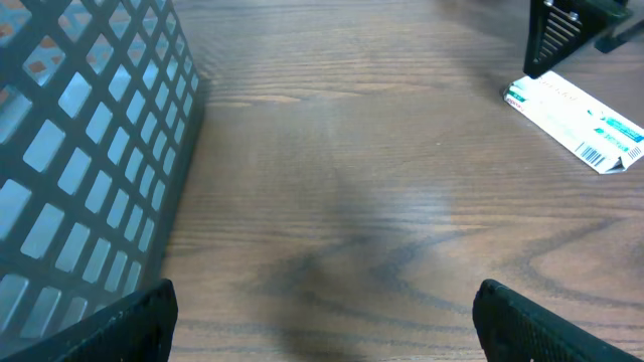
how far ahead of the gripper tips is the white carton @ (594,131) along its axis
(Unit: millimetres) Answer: 233 millimetres
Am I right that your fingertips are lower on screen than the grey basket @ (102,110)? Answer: Yes
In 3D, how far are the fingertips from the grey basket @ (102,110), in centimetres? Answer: 19.4 centimetres
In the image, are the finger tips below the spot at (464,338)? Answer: No
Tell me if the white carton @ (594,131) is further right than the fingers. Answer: Yes
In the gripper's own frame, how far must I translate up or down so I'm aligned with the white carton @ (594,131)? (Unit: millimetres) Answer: Down: 21 millimetres
